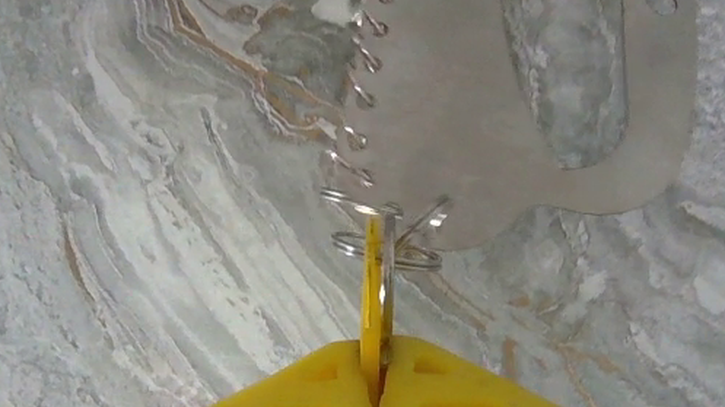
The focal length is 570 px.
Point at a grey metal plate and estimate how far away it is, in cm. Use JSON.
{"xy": [451, 127], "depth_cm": 16.3}
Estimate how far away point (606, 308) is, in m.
0.152
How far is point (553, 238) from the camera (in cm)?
15.6
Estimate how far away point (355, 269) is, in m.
0.161
